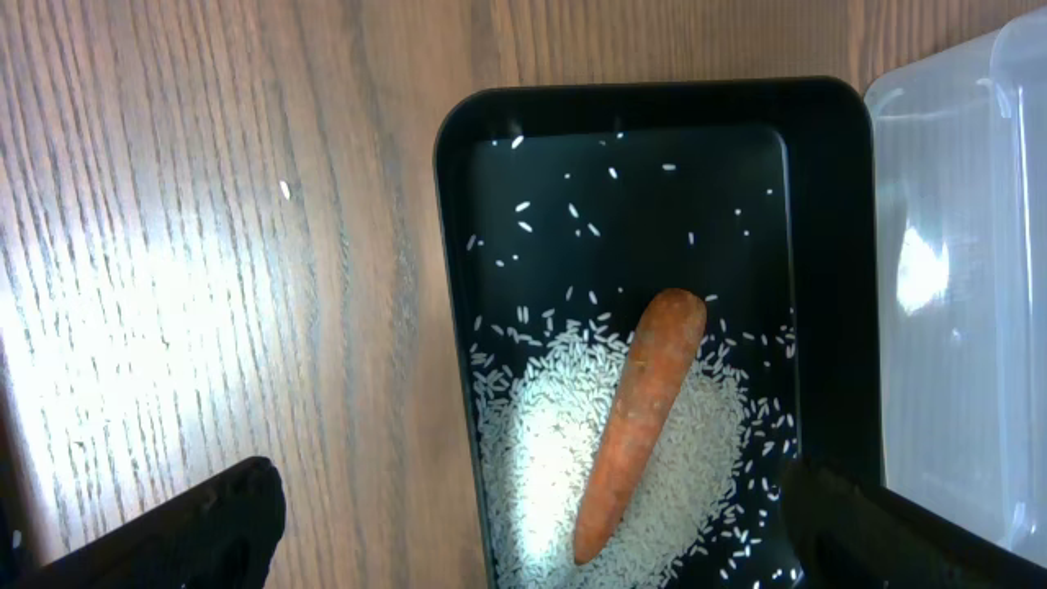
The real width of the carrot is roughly 2.2cm.
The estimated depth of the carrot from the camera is 22.2cm.
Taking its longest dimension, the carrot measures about 12.9cm.
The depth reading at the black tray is 25.6cm.
